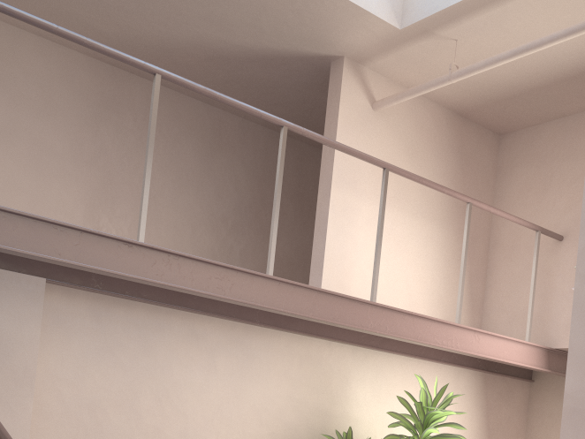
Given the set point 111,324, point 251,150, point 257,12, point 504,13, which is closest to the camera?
point 111,324

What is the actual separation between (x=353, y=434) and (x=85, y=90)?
144 inches

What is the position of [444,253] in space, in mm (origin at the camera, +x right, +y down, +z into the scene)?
(1345, 293, 7181)

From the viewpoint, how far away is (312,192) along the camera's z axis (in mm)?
8610

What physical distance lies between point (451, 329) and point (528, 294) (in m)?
1.42

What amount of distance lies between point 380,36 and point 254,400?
284 cm

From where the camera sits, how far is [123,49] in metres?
7.19

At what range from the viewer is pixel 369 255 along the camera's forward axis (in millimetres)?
6644

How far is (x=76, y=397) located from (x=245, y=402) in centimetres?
123

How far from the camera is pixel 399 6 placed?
6.31 meters

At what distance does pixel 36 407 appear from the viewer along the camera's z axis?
4.75 m

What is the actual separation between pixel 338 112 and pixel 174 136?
1783 millimetres

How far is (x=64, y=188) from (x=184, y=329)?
7.21 feet

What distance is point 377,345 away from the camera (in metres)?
6.41

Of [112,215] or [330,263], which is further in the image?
[112,215]

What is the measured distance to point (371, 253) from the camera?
666cm

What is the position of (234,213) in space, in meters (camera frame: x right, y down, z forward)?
(-0.55, -0.04, 8.00)

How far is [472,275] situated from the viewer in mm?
7366

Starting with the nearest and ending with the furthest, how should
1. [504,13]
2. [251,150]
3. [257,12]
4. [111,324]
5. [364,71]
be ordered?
1. [111,324]
2. [504,13]
3. [257,12]
4. [364,71]
5. [251,150]

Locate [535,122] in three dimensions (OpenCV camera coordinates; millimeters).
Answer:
(2165, -842, 7451)

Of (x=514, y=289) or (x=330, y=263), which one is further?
(x=514, y=289)

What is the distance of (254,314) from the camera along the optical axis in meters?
5.75
